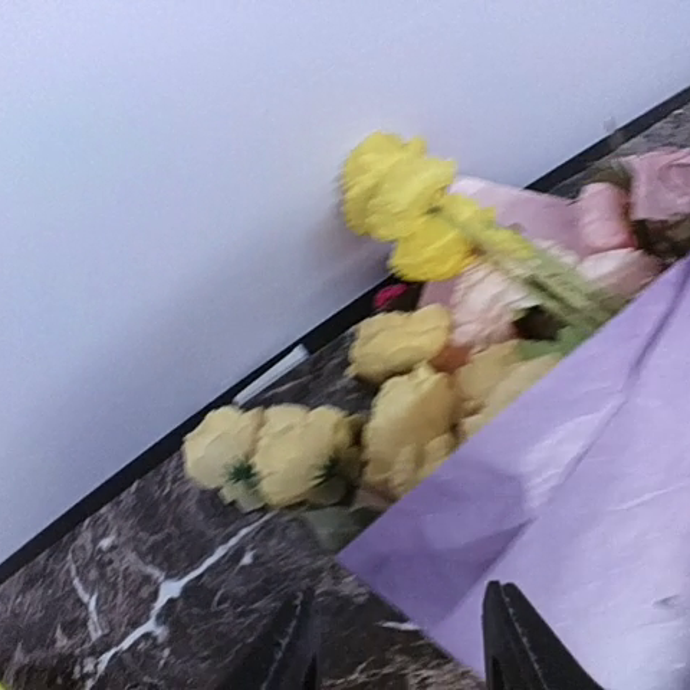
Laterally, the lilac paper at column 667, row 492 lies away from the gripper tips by 8.6 cm right.
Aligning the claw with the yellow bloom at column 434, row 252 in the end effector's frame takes 1.7 cm right and 3.3 cm up.
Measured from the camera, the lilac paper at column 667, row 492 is 13.7 cm away.
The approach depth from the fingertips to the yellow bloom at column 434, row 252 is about 17.2 cm.
